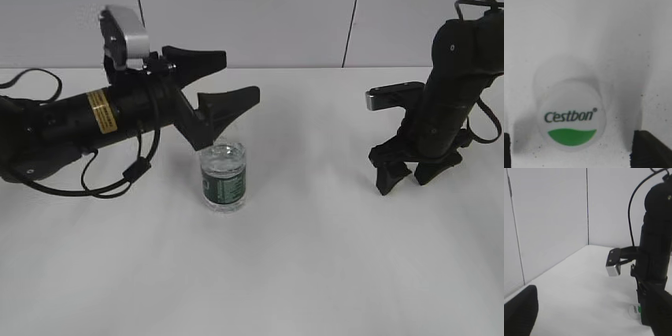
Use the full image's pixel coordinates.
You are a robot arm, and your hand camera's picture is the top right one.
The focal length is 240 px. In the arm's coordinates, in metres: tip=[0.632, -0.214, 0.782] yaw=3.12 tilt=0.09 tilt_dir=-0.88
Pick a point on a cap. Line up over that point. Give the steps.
Cap: pixel (569, 118)
Spot straight below the gripper: (572, 150)
Offset right in the image ≈ -0.001 m
Offset up in the image ≈ 0.025 m
Image right, in the arm's axes = (cos(yaw), sin(yaw)) = (cos(3.12), sin(3.12)) = (-1.000, 0.022)
Image up, in the arm's axes = (-sin(yaw), cos(yaw)) = (-0.022, -1.000)
Move = offset right × image right + offset up × image up = -0.001 × (-1.000, 0.022) + 0.025 × (-0.022, -1.000) = (0.000, -0.025) m
Target = tip + move = (0.632, -0.214) + (0.000, -0.025) = (0.632, -0.239) m
Length of the move = √(0.000² + (-0.025)²) = 0.025 m
Lined up already (within 0.02 m)? 0.025 ≥ 0.02, so no
